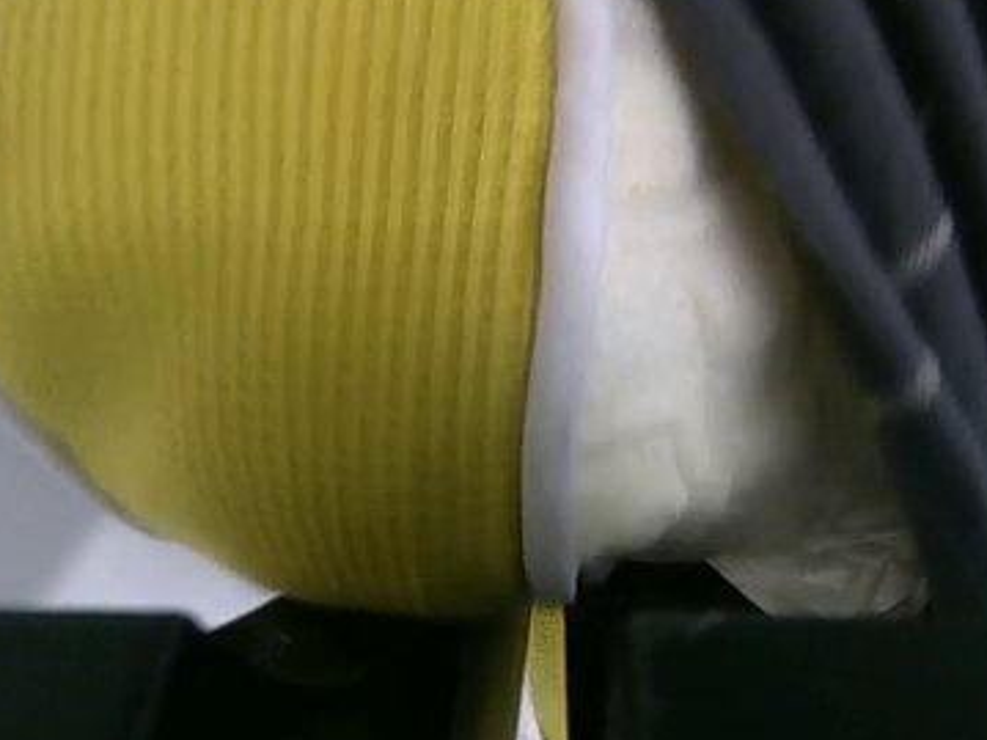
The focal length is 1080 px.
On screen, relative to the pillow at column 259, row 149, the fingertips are lower.
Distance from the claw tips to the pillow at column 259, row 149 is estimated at 8.8 cm.
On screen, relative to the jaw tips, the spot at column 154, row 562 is lower.
